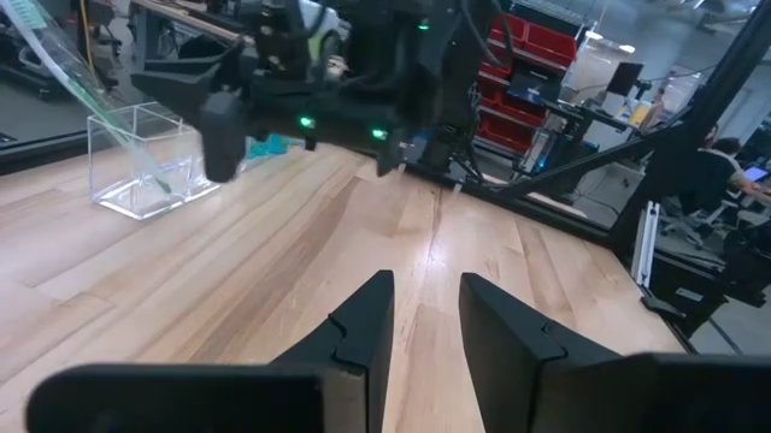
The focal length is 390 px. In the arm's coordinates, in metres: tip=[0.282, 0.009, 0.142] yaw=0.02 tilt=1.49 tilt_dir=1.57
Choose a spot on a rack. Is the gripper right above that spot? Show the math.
Rack: at (143, 156)
Going straight down, the gripper lands: below the picture
Error right in the picture ≈ -0.210 m
Error up in the picture ≈ 0.248 m
Picture right, in the arm's axes = (cos(yaw), sin(yaw)) = (cos(0.02), sin(0.02)) = (1.000, 0.020)
Picture up, in the arm's axes = (-sin(yaw), cos(yaw)) = (-0.020, 1.000)
Move = error right × picture right + error up × picture up = -0.210 × (1.000, 0.020) + 0.248 × (-0.020, 1.000) = (-0.215, 0.244) m
New position = tip + move = (0.282, 0.009) + (-0.215, 0.244) = (0.067, 0.253) m
Distance to move = √((-0.215)² + 0.244²) = 0.325 m
Lined up (within 0.02 m)? 0.325 ≥ 0.02, so no
